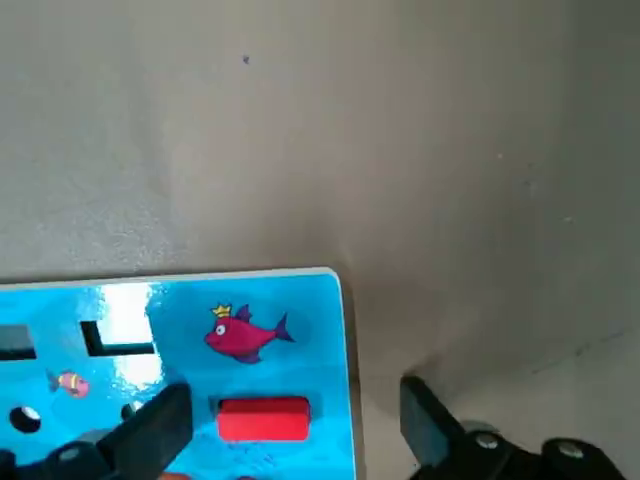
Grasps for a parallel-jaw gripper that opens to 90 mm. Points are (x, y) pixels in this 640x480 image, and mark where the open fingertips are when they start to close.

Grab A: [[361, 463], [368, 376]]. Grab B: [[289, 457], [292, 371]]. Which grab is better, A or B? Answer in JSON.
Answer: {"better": "B", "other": "misses"}

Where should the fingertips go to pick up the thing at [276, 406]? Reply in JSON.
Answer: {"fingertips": [[262, 374], [268, 453]]}

